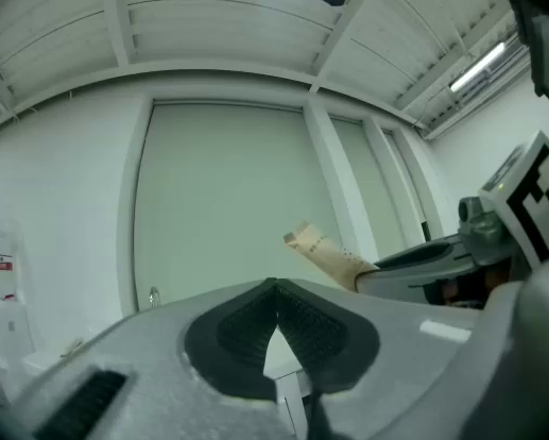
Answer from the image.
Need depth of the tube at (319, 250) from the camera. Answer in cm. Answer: ~17.4cm
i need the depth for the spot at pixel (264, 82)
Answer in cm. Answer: ~131.4cm
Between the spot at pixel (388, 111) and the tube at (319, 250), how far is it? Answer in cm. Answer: ~305.0cm
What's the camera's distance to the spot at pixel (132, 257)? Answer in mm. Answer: ~798mm
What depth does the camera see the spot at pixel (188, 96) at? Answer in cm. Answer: ~115.1cm
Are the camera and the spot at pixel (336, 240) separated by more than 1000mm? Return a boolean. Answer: true
